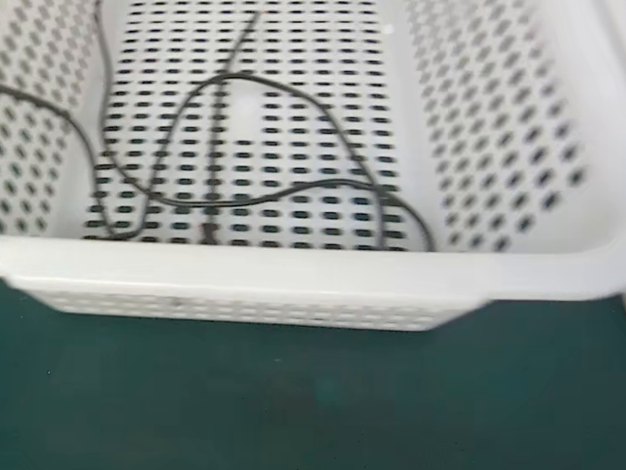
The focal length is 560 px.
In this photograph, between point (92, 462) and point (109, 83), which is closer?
point (92, 462)

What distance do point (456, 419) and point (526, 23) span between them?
0.16m

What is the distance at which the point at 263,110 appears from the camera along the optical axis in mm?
344

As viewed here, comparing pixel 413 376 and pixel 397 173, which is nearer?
pixel 413 376

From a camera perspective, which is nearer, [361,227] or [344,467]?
[344,467]

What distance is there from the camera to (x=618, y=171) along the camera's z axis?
208 mm

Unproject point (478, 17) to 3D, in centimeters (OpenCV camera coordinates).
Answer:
(7.6, -9.9, 31.0)

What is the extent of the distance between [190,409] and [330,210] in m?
0.12

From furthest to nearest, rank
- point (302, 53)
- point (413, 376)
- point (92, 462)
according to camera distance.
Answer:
point (302, 53), point (413, 376), point (92, 462)

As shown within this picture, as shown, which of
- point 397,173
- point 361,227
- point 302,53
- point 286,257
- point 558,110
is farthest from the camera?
point 302,53

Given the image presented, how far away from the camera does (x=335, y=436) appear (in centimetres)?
24.7

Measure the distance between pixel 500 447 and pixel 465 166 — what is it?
0.12 meters

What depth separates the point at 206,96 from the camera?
346 mm

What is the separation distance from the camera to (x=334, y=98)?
35.4 centimetres

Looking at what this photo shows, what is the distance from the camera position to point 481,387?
270mm

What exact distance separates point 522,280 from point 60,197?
22.0 cm

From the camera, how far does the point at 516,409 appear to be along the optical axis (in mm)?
267

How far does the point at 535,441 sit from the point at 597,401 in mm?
34

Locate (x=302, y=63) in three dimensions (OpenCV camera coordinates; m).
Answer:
(-0.010, -0.101, 0.370)

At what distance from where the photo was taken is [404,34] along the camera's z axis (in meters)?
0.38

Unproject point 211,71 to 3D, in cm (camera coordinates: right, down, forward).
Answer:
(-6.6, -9.7, 35.9)

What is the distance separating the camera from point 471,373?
0.27m

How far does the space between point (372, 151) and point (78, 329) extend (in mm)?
184
